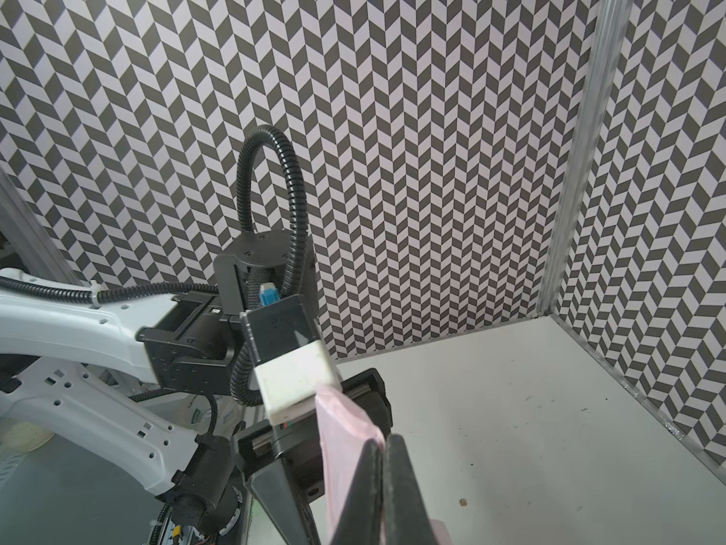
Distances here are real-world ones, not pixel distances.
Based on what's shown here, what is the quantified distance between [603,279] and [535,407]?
28.0 cm

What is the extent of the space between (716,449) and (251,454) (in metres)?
0.668

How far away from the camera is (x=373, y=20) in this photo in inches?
18.24

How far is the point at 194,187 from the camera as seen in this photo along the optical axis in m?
0.536

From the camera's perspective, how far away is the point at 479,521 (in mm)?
423

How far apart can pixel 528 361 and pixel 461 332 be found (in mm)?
164

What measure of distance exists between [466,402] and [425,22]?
615 millimetres

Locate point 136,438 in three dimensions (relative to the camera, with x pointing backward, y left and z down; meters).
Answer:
(-0.342, 0.258, 0.177)

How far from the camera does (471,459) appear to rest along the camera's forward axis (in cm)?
49.6

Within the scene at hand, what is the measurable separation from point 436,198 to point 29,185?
2.272ft

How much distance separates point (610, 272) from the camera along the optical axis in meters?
0.587

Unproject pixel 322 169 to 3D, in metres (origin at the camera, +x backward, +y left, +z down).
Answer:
(-0.550, 0.070, -0.170)

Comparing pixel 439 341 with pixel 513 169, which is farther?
pixel 439 341

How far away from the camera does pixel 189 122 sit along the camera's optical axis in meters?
0.492

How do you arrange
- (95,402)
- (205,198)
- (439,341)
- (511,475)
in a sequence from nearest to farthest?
(95,402) → (511,475) → (205,198) → (439,341)

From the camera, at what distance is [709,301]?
1.404ft

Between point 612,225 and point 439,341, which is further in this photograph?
point 439,341

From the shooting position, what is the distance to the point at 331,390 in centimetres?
12.1

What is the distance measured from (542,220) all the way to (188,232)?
2.372 ft

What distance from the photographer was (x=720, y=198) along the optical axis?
1.324 feet

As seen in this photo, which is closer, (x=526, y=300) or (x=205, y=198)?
(x=205, y=198)

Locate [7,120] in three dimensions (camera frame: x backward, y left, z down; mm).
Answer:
(-464, 522, -208)

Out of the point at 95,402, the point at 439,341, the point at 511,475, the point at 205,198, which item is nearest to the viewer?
the point at 95,402
